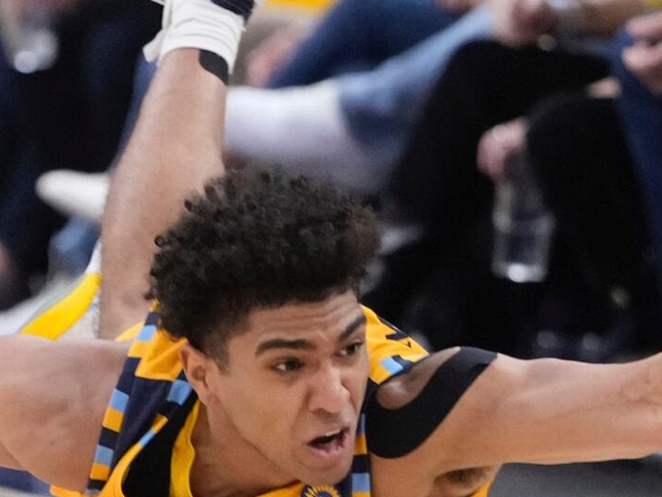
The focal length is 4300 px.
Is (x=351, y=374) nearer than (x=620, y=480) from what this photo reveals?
Yes

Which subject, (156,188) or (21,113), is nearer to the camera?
(156,188)

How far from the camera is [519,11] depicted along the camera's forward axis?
12.0m

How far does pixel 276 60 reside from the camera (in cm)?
1393

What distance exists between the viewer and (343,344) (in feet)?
19.6

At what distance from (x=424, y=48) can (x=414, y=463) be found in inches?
267

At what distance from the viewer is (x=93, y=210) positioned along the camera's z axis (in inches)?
525

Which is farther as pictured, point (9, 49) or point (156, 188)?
point (9, 49)

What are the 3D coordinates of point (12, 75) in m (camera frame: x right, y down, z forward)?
(-1.21, -0.66, 16.36)

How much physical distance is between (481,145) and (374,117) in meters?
0.37

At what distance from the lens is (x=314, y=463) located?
6049mm

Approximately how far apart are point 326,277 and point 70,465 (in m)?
0.81

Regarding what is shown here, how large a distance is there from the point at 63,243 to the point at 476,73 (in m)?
2.58

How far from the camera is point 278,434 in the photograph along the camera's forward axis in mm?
6041

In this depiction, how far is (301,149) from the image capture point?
1284cm

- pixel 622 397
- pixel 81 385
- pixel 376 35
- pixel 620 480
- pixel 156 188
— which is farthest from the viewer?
pixel 376 35

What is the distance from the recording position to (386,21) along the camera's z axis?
1323 centimetres

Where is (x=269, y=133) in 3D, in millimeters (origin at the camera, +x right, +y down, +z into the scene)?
(-185, -346, 12919)

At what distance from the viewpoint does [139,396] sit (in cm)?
648

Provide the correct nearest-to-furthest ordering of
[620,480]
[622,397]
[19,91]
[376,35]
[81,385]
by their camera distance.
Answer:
[622,397], [81,385], [620,480], [376,35], [19,91]

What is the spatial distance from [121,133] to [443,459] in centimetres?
951

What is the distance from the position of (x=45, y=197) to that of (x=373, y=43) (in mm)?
1798

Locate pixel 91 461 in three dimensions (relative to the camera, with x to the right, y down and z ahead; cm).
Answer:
(-37, 33, 659)
